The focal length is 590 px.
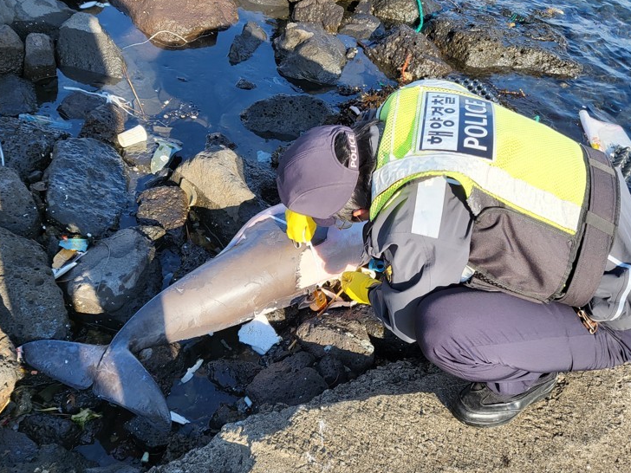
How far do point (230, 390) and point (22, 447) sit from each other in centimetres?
129

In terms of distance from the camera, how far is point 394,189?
104 inches

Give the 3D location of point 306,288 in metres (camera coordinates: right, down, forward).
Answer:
(-0.07, 0.39, 4.42)

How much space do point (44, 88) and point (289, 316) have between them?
421 centimetres

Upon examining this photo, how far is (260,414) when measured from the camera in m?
3.38

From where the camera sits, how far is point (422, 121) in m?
2.71

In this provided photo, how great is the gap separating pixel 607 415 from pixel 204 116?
5.00 m

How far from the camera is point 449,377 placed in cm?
353

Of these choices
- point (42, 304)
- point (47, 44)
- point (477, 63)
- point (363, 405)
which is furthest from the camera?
point (477, 63)

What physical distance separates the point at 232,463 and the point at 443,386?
1286 mm

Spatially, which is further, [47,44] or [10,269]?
[47,44]

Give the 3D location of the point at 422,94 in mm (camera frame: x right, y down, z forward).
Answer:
(521, -688, 2837)

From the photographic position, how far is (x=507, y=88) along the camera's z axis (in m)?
7.79

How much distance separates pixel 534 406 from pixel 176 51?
619 cm

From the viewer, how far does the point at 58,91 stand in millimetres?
6705

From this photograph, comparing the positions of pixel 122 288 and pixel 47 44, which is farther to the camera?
pixel 47 44

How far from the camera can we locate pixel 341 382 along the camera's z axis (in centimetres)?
391

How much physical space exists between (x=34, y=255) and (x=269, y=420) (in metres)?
2.32

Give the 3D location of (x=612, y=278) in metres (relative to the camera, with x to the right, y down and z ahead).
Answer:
(1.38, 0.20, 2.68)

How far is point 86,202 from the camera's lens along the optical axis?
5152 millimetres

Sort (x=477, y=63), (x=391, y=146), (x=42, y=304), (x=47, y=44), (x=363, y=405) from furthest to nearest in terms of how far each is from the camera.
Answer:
(x=477, y=63) → (x=47, y=44) → (x=42, y=304) → (x=363, y=405) → (x=391, y=146)

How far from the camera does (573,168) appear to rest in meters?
2.69

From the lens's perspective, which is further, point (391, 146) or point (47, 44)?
point (47, 44)
